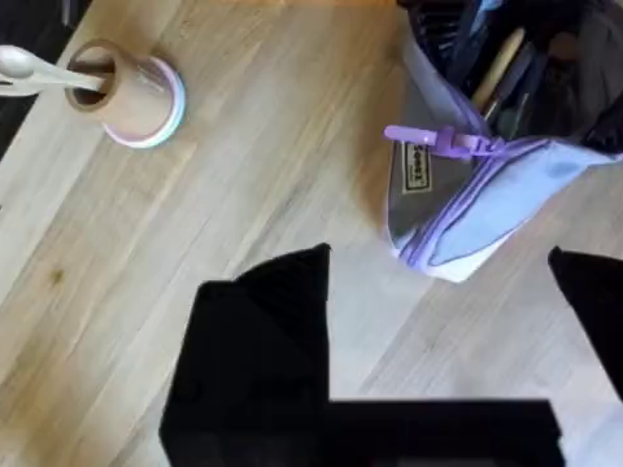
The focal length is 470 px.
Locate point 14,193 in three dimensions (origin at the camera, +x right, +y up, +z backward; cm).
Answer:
(-28.6, 3.8, -46.9)

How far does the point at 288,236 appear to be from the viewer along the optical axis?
15.14 inches

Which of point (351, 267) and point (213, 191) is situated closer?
point (351, 267)

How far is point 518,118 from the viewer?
1.026 feet

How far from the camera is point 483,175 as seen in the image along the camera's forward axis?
0.912 feet

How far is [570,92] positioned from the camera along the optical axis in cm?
30.4

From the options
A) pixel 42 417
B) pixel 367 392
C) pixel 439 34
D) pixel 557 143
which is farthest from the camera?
pixel 42 417

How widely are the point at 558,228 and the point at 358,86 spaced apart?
0.184 m

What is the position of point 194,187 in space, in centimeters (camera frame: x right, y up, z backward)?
(-10.1, 4.0, -41.3)

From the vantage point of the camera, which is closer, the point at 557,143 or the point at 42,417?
the point at 557,143

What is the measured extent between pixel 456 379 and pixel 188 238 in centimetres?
24.5

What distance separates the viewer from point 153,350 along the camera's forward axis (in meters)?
0.414

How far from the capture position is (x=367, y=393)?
35.6 cm

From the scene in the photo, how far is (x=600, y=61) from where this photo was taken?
285 millimetres

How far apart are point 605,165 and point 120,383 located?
424 mm

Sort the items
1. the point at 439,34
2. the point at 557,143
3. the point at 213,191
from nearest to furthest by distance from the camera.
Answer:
1. the point at 557,143
2. the point at 439,34
3. the point at 213,191

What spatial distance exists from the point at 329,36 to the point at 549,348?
0.955 ft

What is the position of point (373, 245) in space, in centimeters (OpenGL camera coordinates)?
(4.8, -1.0, -36.3)

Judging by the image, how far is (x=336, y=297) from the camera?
36.9cm

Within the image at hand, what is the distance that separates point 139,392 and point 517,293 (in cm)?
32.1

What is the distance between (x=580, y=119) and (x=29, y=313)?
0.489 meters

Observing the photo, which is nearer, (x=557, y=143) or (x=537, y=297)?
(x=557, y=143)

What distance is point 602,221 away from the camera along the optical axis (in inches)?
12.49
